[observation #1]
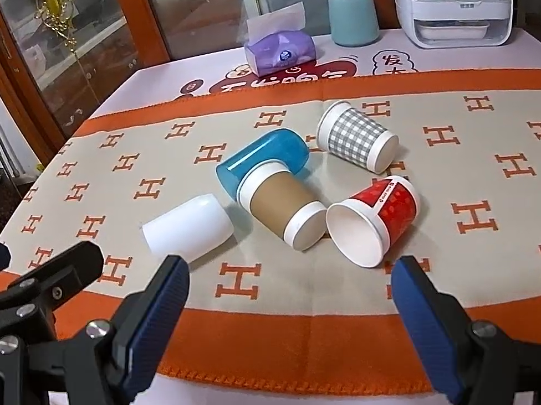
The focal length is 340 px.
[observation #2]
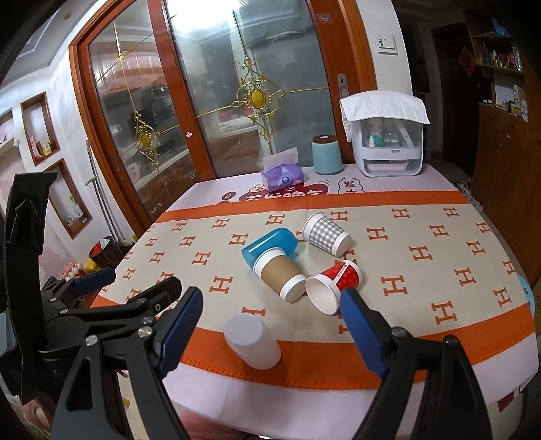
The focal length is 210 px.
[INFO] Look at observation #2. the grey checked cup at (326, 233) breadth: 6 cm
